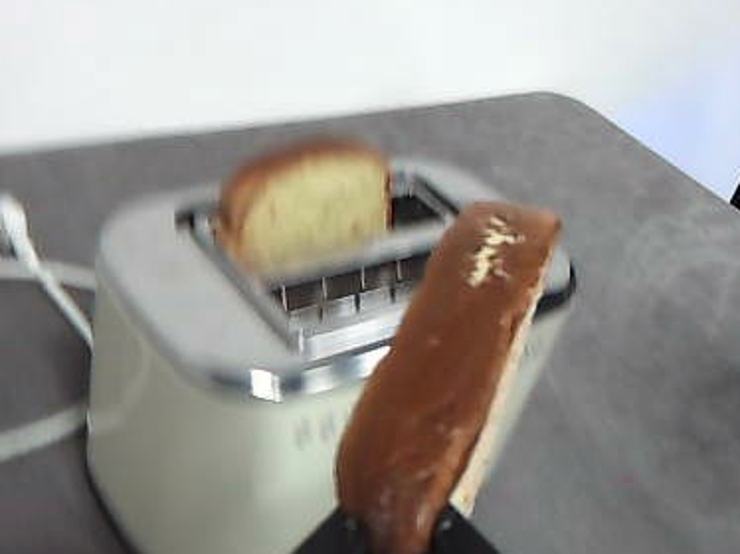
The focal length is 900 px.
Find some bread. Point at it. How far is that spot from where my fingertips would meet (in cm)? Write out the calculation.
Where the fingertips would meet: at (394, 522), depth ≈ 13.3 cm
Bread: at (303, 202), depth ≈ 46.4 cm
Ahead = object depth - fingertip depth = 46.4 - 13.3 = 33.1 cm
Right of the fingertips ≈ -4.7 cm
Down from the fingertips ≈ -9.8 cm
Straight-line distance = √(ahead² + right² + down²) = √(33.1² + (-4.7)² + (-9.8)²) = 34.8 cm
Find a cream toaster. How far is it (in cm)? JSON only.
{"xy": [228, 374], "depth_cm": 38.2}
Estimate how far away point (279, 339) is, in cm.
40.3
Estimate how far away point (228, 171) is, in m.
0.856
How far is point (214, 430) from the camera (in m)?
0.397
